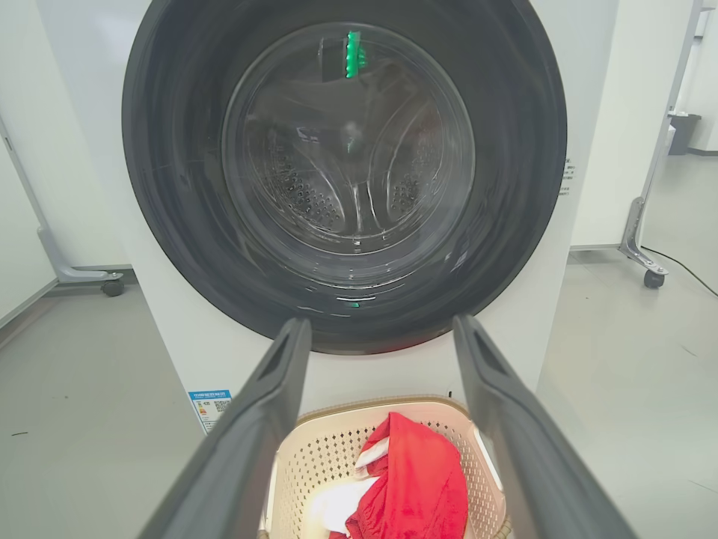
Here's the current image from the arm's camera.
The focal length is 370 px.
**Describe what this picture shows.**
Two gripper fingers reach toward a beige basket holding red and white cloth, in front of a white front-loading washing machine with a large dark round opening.

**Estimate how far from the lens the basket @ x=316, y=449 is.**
approximately 20.0 in

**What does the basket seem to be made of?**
It seems to be made of plastic.

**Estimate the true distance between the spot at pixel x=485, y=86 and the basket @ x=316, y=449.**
approximately 19.8 in

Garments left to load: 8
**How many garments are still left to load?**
8 garments

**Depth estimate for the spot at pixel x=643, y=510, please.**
approximately 19.8 in

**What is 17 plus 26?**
43

